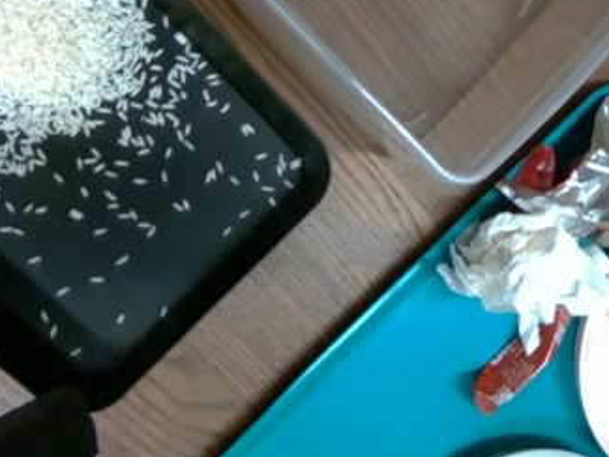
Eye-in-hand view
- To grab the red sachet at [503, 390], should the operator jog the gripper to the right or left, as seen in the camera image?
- right
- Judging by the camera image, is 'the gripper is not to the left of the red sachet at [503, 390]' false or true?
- false
